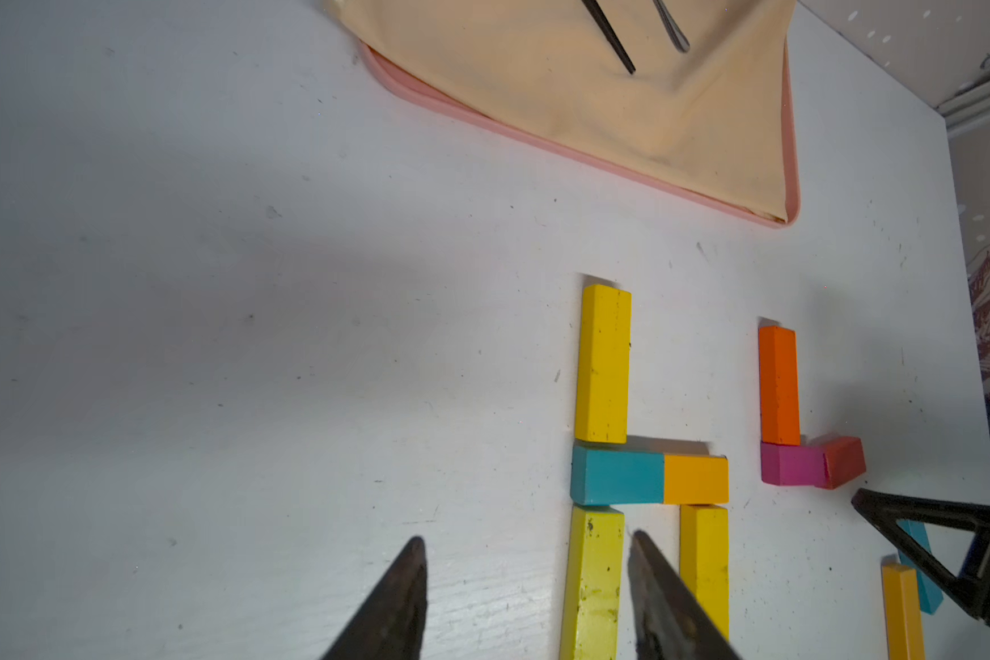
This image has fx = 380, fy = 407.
- How far ahead of your fingertips is the pink tray at (404, 86), counting only the way the gripper faces (cm)?
- about 17.7 centimeters
- Side offset from my fingertips to the yellow block at (608, 303) (cm)?
- right 5.3 centimeters
- What is the projected distance from the fingertips to the yellow block at (608, 303) along the approach direction (cm)?
- about 16.0 centimeters
- Align with the pink tray at (404, 86): left or right?
- left
- In the gripper's own coordinates, how far up or down is the pink tray at (404, 86) from its approach axis (cm)?
- up 10.6 centimeters
